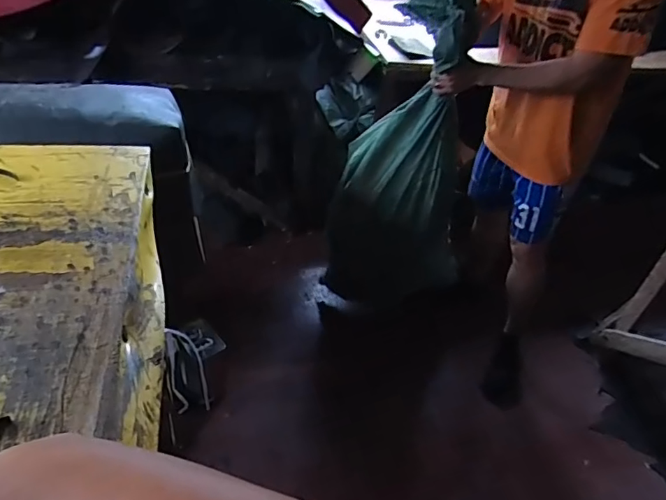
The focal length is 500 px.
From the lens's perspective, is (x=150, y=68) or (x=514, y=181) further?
(x=150, y=68)

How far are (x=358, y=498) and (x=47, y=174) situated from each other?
1424 mm

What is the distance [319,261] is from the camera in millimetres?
2501

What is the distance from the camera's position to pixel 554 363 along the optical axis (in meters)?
1.90

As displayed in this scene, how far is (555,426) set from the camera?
1766 mm

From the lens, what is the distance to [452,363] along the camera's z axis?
1706 millimetres

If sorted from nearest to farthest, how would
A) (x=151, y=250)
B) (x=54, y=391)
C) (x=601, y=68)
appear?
(x=54, y=391) < (x=151, y=250) < (x=601, y=68)

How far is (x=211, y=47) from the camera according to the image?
1.99 meters

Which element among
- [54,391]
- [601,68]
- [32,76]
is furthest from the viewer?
[32,76]

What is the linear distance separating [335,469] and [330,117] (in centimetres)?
162.5

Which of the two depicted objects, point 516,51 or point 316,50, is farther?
point 316,50

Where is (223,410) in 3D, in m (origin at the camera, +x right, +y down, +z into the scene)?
(-0.370, 0.546, 1.629)

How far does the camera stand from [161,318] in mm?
790

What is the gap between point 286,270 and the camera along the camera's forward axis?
229.0 cm

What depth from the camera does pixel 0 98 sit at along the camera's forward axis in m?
1.17

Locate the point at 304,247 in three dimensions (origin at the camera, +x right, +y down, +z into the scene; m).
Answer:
(-0.149, -0.004, 2.497)

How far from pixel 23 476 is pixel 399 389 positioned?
1.72 meters

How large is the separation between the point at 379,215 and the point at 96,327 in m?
1.12

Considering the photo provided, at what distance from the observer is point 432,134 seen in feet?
5.05

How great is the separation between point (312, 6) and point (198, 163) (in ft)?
2.54

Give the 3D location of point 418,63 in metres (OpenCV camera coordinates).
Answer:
(0.351, -0.777, 2.226)

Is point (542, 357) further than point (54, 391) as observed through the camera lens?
Yes

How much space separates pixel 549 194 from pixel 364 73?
1081mm
